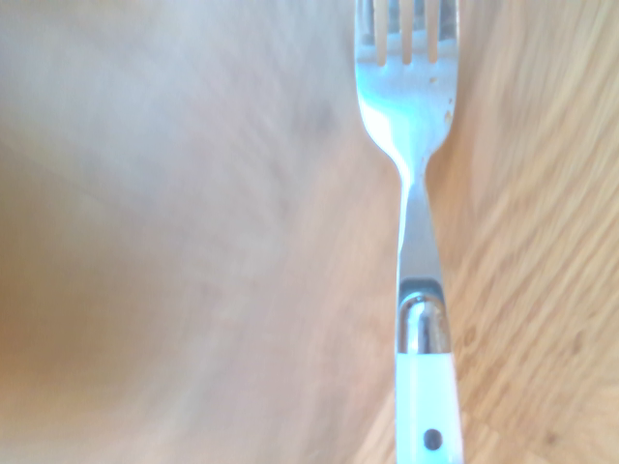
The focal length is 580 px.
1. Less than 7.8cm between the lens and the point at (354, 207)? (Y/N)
N.
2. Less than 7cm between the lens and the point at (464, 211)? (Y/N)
N.
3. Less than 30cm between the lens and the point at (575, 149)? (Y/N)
Y.
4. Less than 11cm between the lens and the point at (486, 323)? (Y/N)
N.
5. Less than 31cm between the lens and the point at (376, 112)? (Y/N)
Y.
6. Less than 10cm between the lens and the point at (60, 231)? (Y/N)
N.
